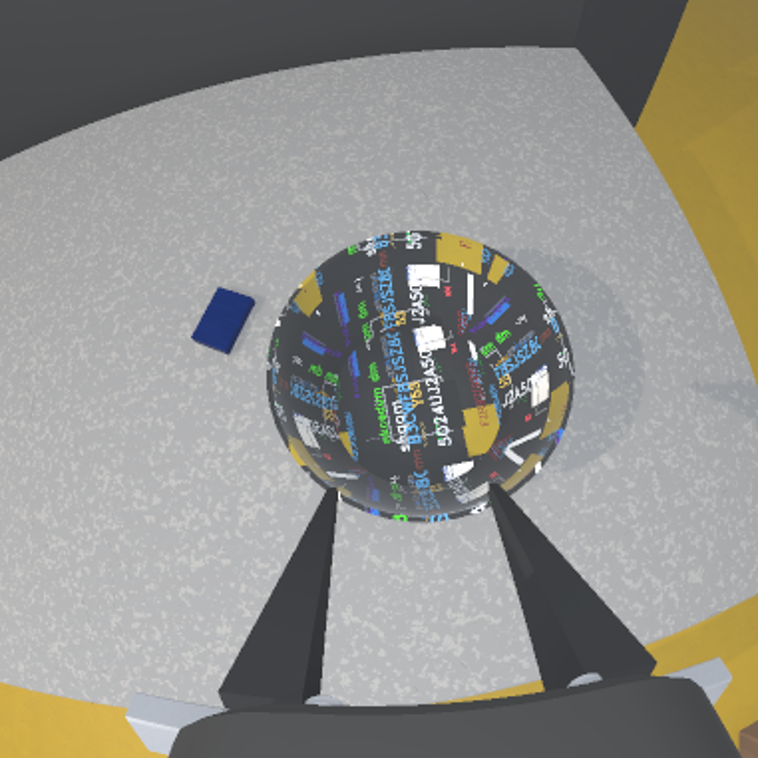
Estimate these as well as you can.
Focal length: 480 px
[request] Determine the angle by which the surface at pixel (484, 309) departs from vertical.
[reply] ~19 degrees
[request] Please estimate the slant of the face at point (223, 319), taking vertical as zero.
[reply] ~90 degrees
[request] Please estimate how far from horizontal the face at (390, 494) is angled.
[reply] ~70 degrees
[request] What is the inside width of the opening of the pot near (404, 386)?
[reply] ~19.1 centimetres
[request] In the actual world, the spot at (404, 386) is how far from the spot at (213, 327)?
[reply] ~17.6 centimetres
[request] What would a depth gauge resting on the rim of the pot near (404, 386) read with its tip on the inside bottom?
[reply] ~9.2 centimetres
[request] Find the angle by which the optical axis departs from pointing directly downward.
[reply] ~19 degrees
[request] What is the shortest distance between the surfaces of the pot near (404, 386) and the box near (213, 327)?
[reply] ~8.7 centimetres
